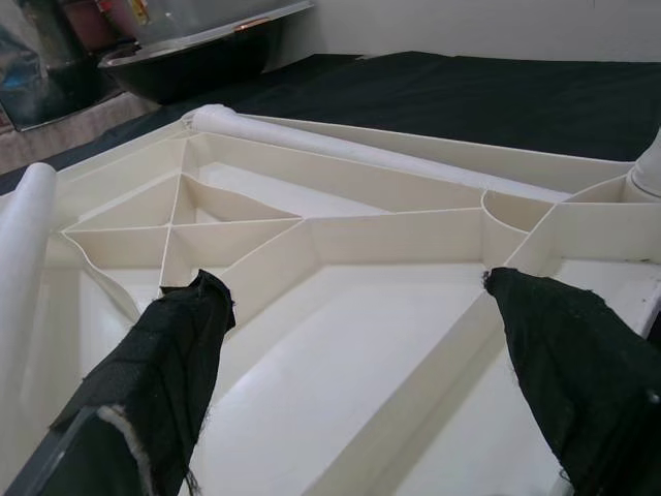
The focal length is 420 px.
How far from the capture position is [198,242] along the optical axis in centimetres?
24.2

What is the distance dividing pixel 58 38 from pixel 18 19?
6.9 cm

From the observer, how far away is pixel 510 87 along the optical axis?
46.7 centimetres

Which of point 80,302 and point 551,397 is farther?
point 80,302

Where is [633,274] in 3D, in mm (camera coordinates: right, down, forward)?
(124, 10, 174)

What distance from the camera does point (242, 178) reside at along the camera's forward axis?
0.38m

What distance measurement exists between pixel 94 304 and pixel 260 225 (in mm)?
116

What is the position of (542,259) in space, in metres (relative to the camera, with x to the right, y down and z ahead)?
(0.087, 0.004, 0.176)

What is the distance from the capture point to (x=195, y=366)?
0.257 ft

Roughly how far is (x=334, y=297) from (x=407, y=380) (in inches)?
3.29

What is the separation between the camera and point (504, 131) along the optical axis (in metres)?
0.37

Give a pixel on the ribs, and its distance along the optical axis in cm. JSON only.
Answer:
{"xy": [311, 234], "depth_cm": 23.0}

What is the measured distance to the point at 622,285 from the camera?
0.17m

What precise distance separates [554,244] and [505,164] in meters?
0.08

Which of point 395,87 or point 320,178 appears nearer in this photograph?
point 320,178

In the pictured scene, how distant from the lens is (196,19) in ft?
2.29

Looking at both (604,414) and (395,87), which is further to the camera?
(395,87)

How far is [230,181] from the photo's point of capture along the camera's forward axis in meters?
0.38
